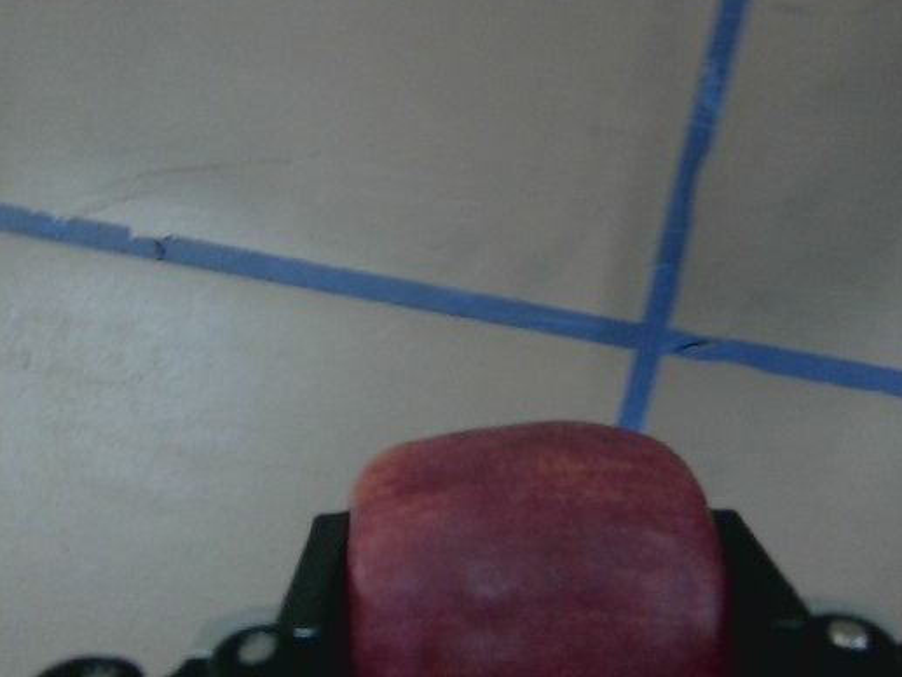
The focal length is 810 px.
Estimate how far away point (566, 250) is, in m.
0.287
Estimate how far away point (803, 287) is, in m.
0.289
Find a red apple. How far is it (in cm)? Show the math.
Position in the image: (527, 550)
Edge pixels: (349, 549), (719, 549)
Apparent size = 719 - 349 = 370 px
Physical size ≈ 6.2 cm
Depth = focal length * physical size / apparent size = 810 * 6.2 / 370 = 13.6 cm
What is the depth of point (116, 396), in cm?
29.6
